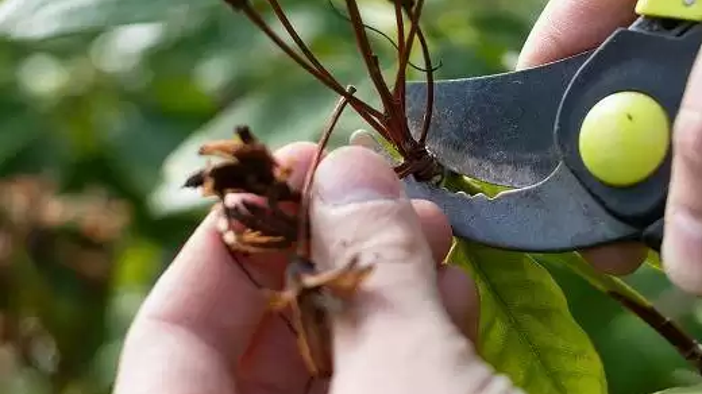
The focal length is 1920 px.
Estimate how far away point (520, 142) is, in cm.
41.6
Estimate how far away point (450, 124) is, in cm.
42.1
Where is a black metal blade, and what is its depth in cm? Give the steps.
Pixel: (529, 215)
Endpoints: (408, 193), (637, 231)
Size in the image = √((637 − 408)² + (231 − 193)²) = 232 px
Real size ≈ 4.8 cm
Depth = focal length × real size ÷ size in the image = 1920 × 4.8 ÷ 232 = 39.7 cm
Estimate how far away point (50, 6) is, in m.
0.47
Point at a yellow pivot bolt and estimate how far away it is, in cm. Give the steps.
Pixel: (624, 139)
Endpoints: (600, 181), (650, 97)
Size in the image = √((650 − 600)² + (181 − 97)²) = 98 px
Real size ≈ 2.0 cm
Depth = focal length × real size ÷ size in the image = 1920 × 2.0 ÷ 98 = 39.2 cm
